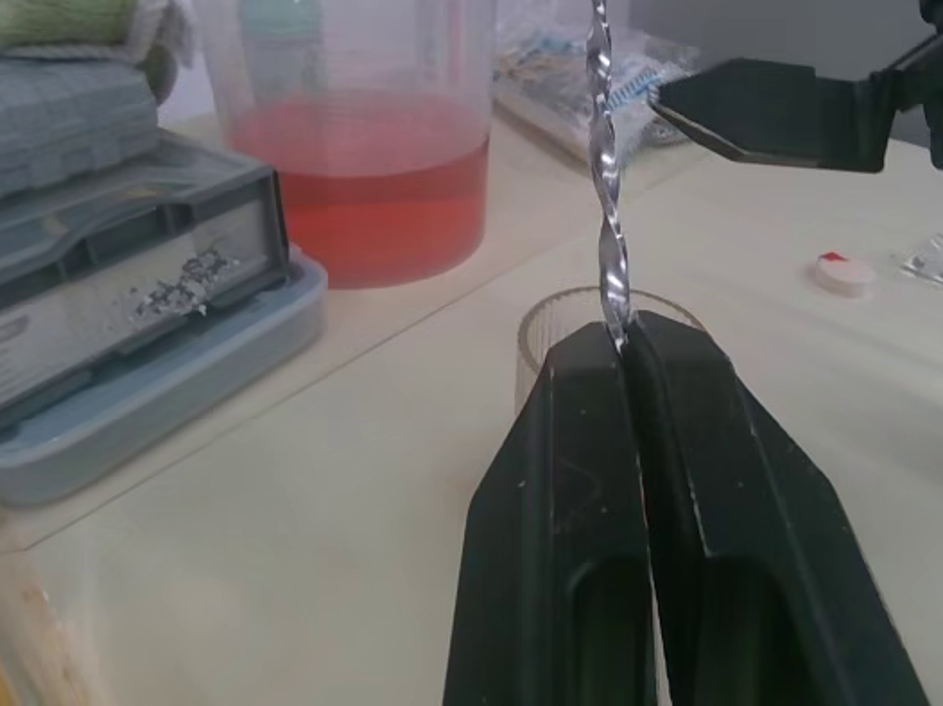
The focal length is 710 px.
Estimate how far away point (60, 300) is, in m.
0.277
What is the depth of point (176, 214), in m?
0.312
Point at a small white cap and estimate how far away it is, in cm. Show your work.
Pixel: (847, 276)
Endpoints: (817, 266), (871, 284)
Span in the image = sqrt((871 - 817)^2 + (284 - 266)^2) = 57 px
Real span: about 3.5 cm
Depth = focal length * real span / span in the image = 710 * 3.5 / 57 = 43.6 cm
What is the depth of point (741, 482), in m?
0.061
